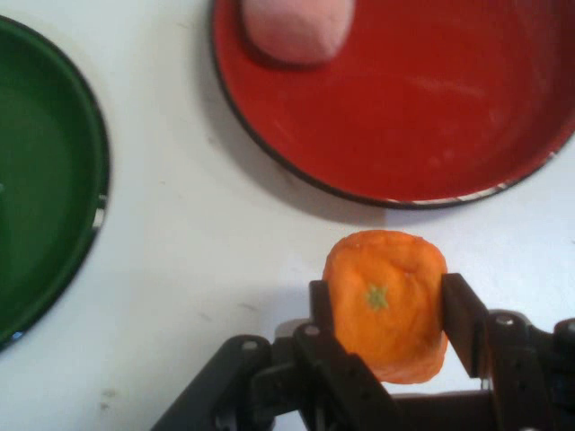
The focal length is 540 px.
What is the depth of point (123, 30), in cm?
36.1
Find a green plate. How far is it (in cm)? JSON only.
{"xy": [55, 171], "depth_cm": 32.7}
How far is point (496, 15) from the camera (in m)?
0.37
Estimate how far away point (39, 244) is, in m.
0.31
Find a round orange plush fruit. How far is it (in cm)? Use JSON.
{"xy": [382, 274], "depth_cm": 18.2}
